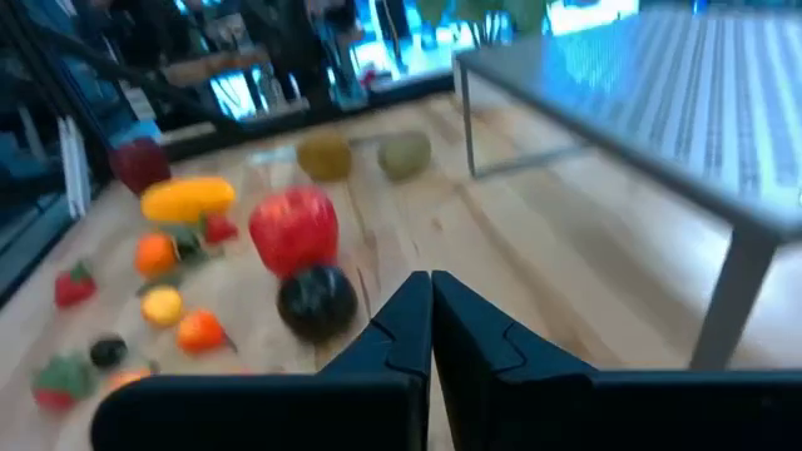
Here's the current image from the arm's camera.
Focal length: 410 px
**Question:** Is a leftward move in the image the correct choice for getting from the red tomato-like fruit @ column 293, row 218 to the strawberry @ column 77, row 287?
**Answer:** yes

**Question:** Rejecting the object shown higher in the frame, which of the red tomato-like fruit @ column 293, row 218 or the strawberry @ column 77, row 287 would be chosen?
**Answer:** the strawberry

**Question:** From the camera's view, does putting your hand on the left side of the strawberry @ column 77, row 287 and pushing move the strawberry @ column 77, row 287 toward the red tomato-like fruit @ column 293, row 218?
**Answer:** yes

